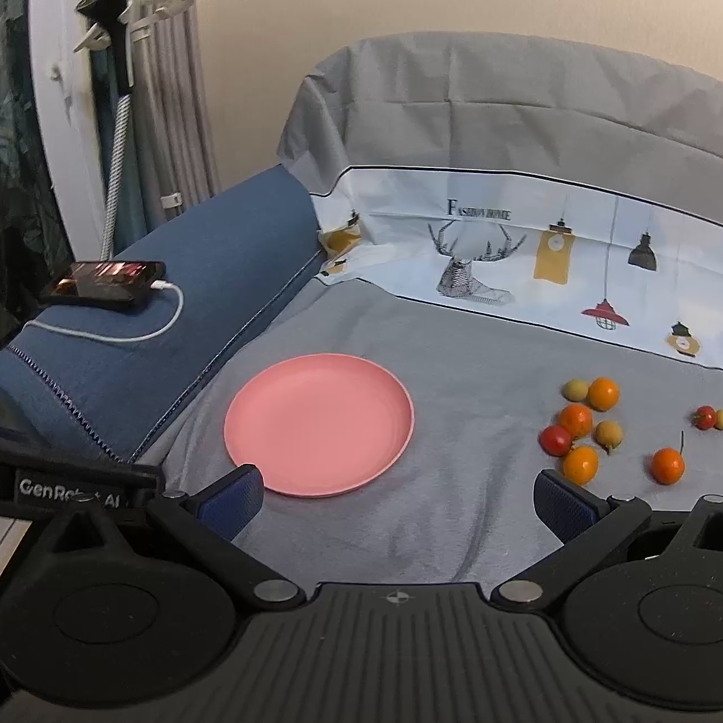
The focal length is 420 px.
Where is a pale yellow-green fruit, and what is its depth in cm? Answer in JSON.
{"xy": [574, 390], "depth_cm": 45.6}
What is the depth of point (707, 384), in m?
0.47
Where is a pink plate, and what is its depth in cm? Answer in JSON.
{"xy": [321, 422], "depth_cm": 43.0}
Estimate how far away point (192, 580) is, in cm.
5.5
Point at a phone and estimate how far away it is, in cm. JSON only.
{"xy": [108, 285], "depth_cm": 34.7}
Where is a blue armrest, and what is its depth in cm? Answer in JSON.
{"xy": [243, 249], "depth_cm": 49.9}
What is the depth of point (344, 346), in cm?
53.3
